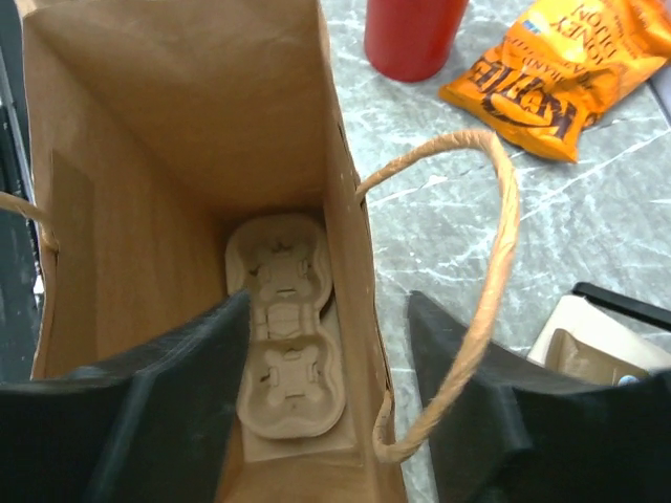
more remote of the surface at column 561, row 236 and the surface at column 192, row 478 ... The surface at column 561, row 236
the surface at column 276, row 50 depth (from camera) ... 208 mm
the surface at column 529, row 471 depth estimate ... 56 mm
